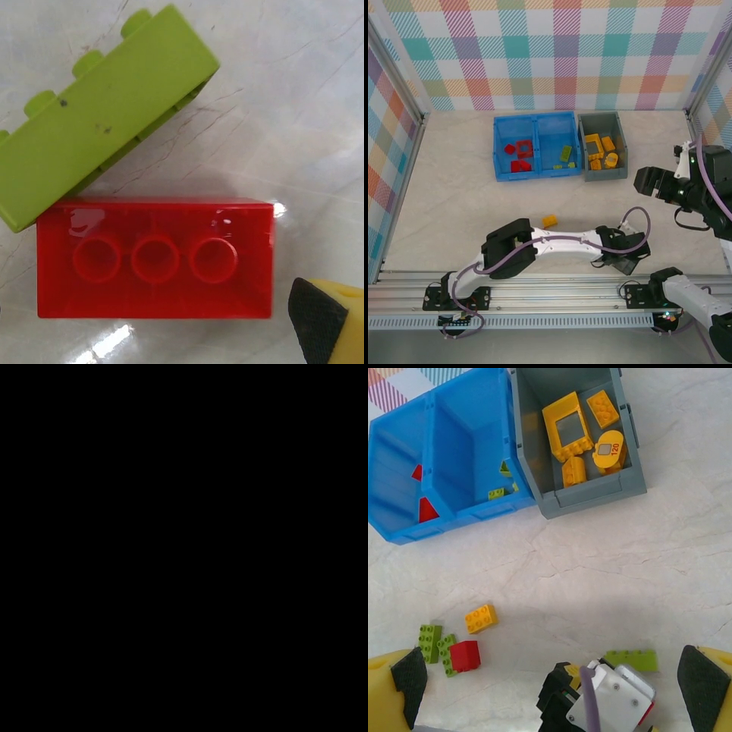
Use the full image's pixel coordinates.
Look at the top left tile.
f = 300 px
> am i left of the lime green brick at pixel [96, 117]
no
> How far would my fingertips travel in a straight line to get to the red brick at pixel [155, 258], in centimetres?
1.8 centimetres
